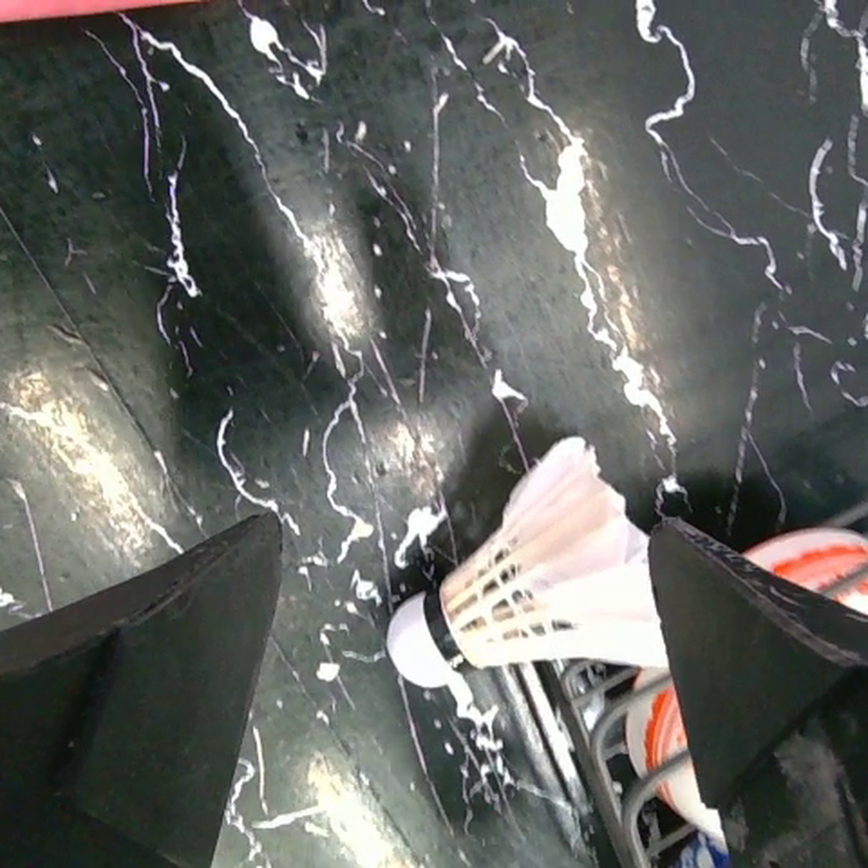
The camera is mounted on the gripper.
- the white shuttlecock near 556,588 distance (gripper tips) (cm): 4
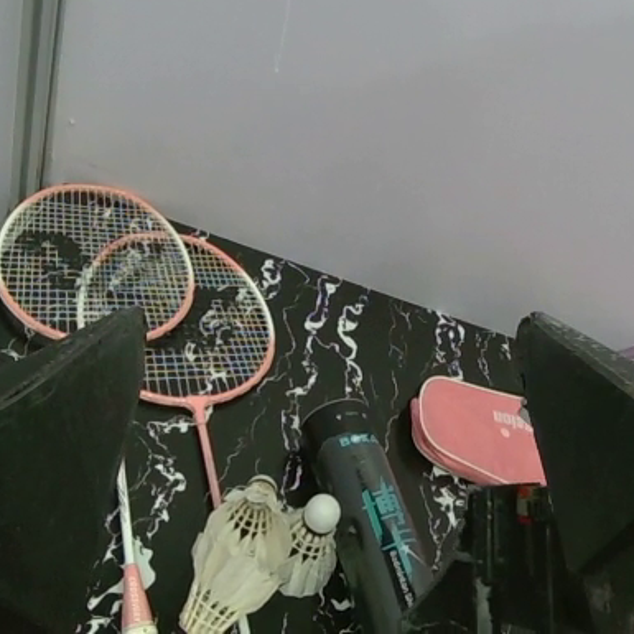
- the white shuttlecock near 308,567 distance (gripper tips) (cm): 41
